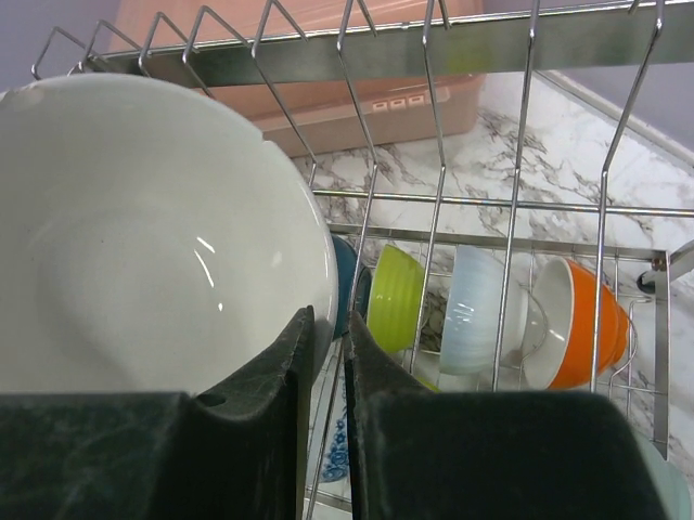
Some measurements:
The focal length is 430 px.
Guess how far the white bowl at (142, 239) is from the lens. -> 161 millimetres
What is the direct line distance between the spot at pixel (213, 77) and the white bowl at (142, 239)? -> 83 millimetres
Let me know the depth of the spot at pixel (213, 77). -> 191 millimetres
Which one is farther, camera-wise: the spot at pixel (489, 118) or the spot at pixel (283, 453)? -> the spot at pixel (489, 118)
